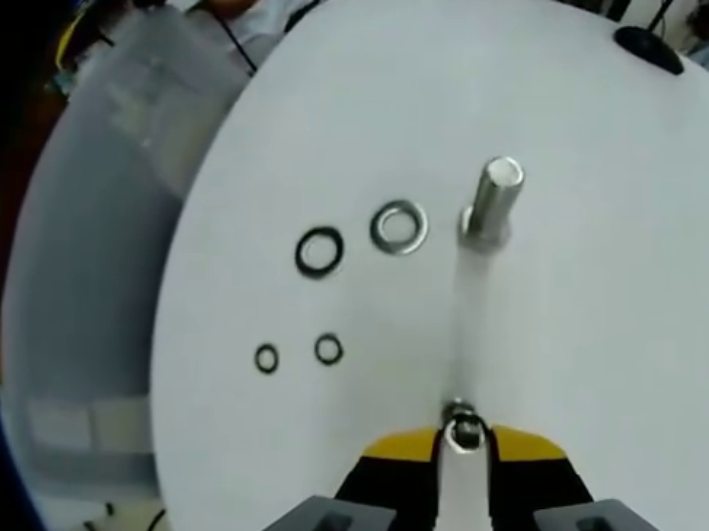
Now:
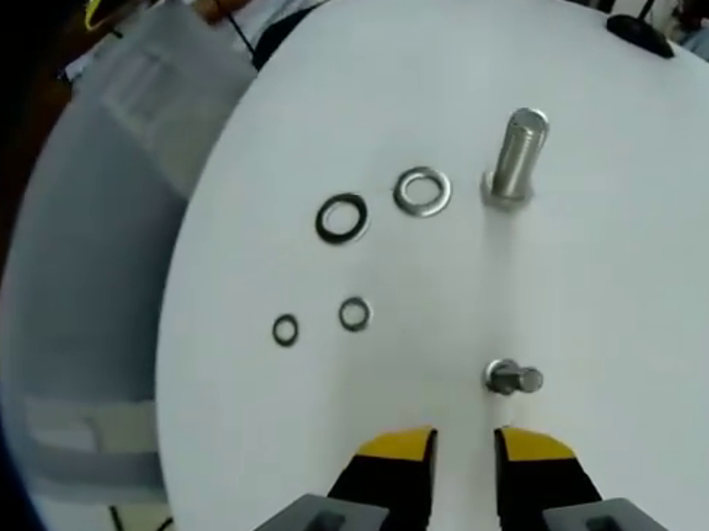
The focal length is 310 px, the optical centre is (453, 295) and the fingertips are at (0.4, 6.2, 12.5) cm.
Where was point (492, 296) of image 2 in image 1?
[461, 337]
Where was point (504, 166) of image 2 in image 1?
[478, 211]
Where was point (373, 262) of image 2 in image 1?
[348, 298]
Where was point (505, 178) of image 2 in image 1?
[480, 221]
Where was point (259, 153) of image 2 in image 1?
[244, 175]
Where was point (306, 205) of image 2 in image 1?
[286, 237]
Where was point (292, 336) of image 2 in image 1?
[273, 365]
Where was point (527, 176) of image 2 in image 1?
[504, 219]
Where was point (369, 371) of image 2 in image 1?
[343, 402]
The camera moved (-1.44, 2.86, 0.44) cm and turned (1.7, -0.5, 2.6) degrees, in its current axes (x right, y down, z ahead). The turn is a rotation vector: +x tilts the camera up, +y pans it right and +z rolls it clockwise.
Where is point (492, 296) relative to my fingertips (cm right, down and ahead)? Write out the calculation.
Same point in image 1: (461, 337)
Lens distortion: small
Without the rotation = (461, 337) rotated by (-1.7, 0.5, -2.6) degrees = (466, 346)
Disparity in y = 346 − 296 = 50 px
Pixels from centre = 346 − 295 = 51 px
Depth = (focal length × move down − pixels from centre × move ahead) / disparity = (310 × 2.86 − 51 × 0.44) / 50 = (886.6 − 22.44) / 50 = 864.16 / 50 = 17.3 cm
Right of the camera = (x − centre x) × depth / focal length = (492 − 453) × 17.3 / 310 = 2.2 cm
Down from the camera = (y − centre y) × depth / focal length = (296 − 295) × 17.3 / 310 = 0.1 cm
Offset = (right, down, depth) − fingertips = (2.2, 0.1, 17.3) − (0.4, 6.2, 12.5) = (1.8, -6.1, 4.8) cm
Between the fingers? no
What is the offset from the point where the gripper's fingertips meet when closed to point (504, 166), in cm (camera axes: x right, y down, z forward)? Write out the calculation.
Same point in image 1: (478, 211)
Lens distortion: too large to triangulate
Depth ≈ 15.2 cm
Right of the camera ≈ 2.7 cm
Down from the camera ≈ -6.8 cm
Offset = (right, down, depth) − fingertips = (2.7, -6.8, 15.2) − (0.4, 6.2, 12.5) = (2.3, -13.0, 2.7) cm
Between the fingers? no
